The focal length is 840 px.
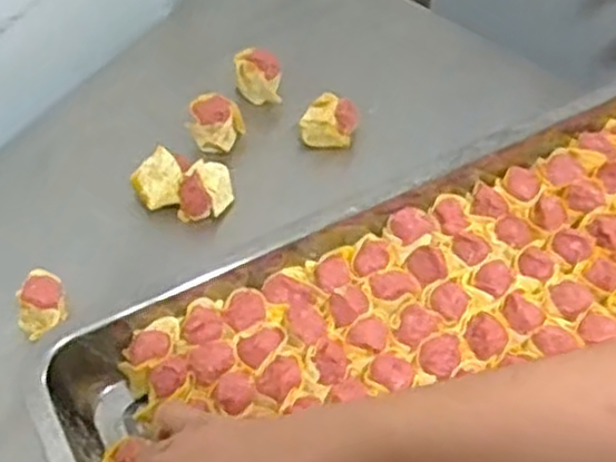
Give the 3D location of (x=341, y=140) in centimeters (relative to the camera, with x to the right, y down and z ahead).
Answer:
(2.4, -6.6, 63.6)

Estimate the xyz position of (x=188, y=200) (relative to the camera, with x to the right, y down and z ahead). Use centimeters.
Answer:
(-8.4, -2.1, 59.2)

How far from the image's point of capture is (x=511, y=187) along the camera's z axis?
0.58 metres

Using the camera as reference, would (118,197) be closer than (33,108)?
Yes

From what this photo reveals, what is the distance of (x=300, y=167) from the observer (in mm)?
650

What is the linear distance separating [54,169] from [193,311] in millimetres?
173

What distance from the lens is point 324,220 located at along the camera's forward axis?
0.55m

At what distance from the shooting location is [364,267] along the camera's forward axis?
0.54 metres

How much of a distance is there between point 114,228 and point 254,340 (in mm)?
164

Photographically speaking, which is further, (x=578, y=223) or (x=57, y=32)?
(x=57, y=32)

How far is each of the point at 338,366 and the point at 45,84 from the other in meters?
0.36

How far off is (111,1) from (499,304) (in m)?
0.39

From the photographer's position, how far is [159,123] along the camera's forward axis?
2.107 ft

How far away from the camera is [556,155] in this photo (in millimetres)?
593

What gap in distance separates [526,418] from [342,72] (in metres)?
0.40

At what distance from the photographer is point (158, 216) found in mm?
614

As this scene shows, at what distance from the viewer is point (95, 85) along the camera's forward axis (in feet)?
2.07

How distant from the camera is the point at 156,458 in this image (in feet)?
1.30

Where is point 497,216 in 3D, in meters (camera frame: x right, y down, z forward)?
(0.123, -0.009, 0.563)

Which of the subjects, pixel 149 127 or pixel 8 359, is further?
pixel 149 127

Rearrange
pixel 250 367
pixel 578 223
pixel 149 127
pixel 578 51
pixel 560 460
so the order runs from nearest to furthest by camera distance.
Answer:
pixel 560 460 → pixel 250 367 → pixel 578 223 → pixel 149 127 → pixel 578 51

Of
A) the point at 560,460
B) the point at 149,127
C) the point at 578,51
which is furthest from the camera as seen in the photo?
the point at 578,51

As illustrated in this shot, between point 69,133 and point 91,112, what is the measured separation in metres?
0.02
